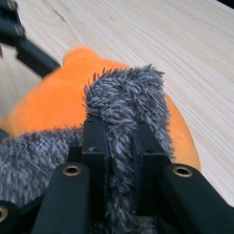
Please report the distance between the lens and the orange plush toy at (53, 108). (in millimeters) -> 123mm
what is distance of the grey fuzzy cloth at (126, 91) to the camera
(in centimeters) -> 11.5cm
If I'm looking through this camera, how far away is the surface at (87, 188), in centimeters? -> 6.0cm
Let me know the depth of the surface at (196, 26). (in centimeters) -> 41.9cm
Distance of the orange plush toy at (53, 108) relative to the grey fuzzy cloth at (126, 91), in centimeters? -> 4.2cm
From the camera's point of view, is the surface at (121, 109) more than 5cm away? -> yes
